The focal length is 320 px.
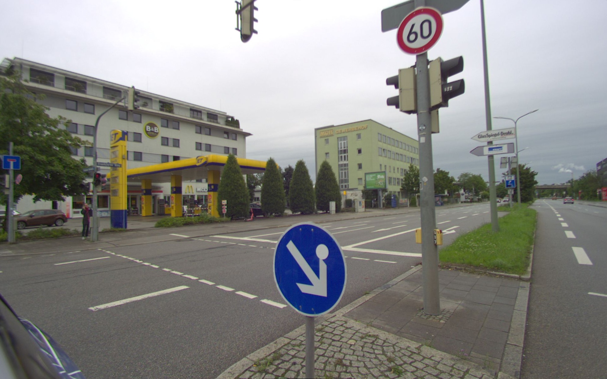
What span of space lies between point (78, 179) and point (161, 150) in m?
33.8

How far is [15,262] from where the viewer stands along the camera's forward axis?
33.3 feet

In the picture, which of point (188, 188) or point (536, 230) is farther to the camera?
point (188, 188)

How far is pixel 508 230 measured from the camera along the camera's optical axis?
33.0 ft

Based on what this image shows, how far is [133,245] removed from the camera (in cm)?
1400

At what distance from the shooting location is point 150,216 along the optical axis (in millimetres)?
39842

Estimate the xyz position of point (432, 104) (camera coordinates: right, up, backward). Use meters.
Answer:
(1.71, 1.05, -4.05)

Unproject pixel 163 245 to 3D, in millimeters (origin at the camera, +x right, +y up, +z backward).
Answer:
(-5742, -2371, -13416)

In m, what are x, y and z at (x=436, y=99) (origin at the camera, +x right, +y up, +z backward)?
(1.75, 1.10, -4.00)

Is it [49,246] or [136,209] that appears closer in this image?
[49,246]

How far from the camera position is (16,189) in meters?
15.1

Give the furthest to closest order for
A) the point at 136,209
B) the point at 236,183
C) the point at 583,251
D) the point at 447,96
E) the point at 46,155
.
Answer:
the point at 136,209 > the point at 236,183 > the point at 46,155 > the point at 583,251 > the point at 447,96

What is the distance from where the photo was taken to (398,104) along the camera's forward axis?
14.5ft

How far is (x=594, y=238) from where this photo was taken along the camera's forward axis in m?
11.2

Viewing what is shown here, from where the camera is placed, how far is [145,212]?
129 feet

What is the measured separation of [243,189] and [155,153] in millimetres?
28374

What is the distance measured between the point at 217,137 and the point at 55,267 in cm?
5000

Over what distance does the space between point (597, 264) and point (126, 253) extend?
543 inches

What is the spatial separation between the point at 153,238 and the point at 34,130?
741 cm

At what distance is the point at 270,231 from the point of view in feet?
61.9

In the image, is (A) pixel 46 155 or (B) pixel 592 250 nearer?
(B) pixel 592 250

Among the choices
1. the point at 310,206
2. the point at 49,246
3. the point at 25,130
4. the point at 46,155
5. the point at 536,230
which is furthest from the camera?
the point at 310,206

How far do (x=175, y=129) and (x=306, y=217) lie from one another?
111 ft
